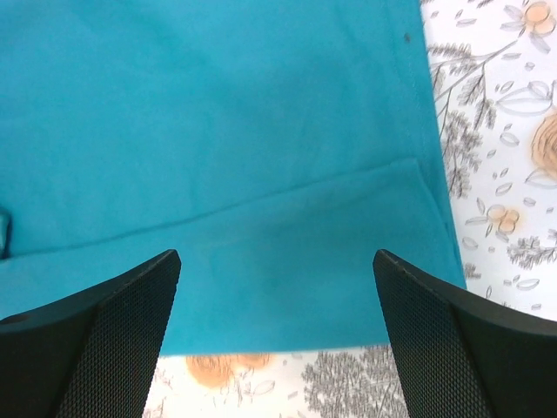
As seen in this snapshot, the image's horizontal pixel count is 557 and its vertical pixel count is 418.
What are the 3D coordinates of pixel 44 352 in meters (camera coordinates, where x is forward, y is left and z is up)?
(0.065, 0.045, -0.027)

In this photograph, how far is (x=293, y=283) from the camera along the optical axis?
238 millimetres

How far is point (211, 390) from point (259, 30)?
269 millimetres

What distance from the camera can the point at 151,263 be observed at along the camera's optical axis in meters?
0.12

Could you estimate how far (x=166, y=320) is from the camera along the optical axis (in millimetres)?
133

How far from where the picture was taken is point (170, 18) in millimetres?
240

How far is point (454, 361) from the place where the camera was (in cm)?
8.1

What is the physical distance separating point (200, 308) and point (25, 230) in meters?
0.19

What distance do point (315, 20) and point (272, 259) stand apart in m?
0.16

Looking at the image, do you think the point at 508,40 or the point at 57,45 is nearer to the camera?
the point at 508,40

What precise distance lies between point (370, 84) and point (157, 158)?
16.0 cm

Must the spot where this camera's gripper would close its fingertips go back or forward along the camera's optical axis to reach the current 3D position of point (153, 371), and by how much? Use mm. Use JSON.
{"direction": "back", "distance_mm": 30}

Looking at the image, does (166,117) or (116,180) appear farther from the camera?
(116,180)

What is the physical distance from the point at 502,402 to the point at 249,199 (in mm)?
191

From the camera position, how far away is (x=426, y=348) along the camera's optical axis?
3.76 inches

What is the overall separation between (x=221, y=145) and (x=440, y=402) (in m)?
0.20

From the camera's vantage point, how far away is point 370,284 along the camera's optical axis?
0.22 m

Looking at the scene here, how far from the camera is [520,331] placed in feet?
0.21

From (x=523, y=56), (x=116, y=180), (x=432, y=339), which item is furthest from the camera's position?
(x=116, y=180)

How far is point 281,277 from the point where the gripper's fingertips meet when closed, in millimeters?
94

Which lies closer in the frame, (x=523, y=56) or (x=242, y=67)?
(x=523, y=56)

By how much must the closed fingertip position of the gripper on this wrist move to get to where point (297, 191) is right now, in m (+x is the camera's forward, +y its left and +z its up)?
(0.079, -0.014, 0.034)

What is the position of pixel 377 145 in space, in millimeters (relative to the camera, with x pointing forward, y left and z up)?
(209, -60, 41)

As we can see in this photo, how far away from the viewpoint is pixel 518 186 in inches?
7.50

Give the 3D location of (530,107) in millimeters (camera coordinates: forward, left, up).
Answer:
(184, -137, 57)

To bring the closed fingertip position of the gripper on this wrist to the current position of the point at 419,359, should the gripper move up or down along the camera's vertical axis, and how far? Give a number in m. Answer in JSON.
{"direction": "down", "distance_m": 0.024}

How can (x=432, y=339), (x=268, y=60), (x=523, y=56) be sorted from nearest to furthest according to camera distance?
(x=432, y=339), (x=523, y=56), (x=268, y=60)
